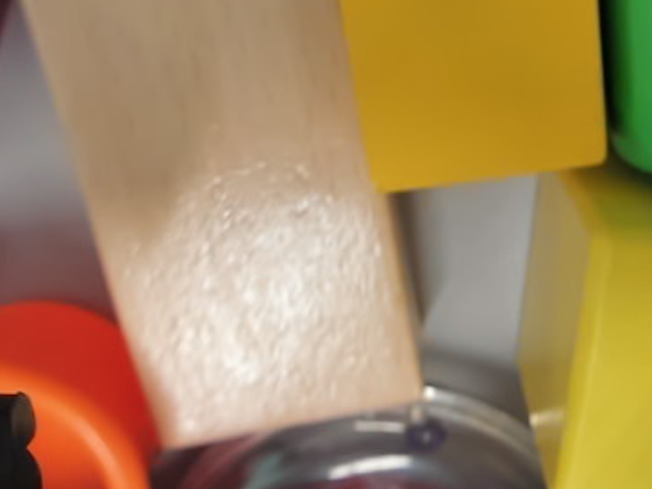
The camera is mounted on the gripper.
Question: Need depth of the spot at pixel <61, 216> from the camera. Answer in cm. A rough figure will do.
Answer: 16

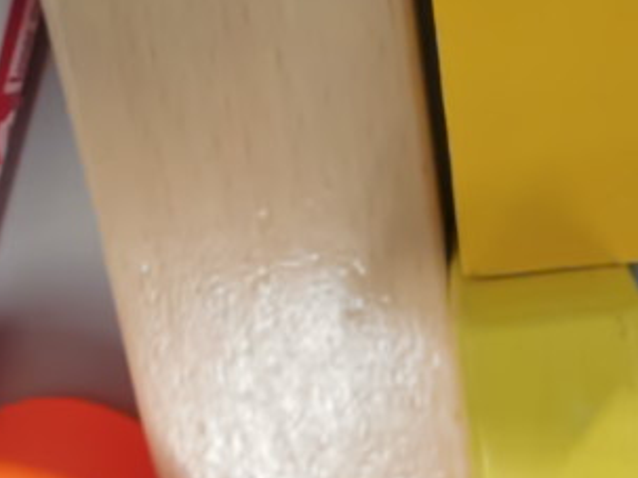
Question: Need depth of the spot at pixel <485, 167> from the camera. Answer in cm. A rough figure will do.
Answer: 12

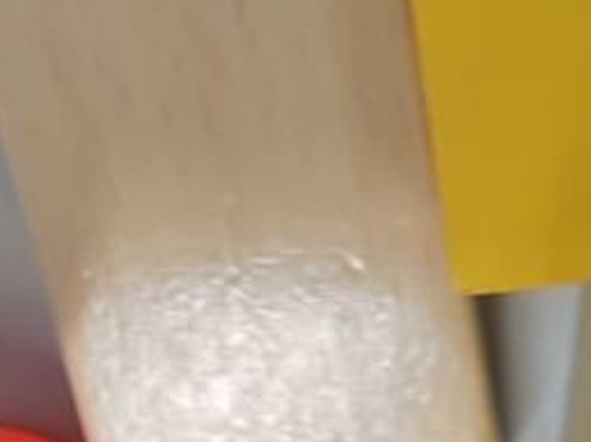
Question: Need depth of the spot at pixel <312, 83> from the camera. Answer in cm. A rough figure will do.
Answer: 12

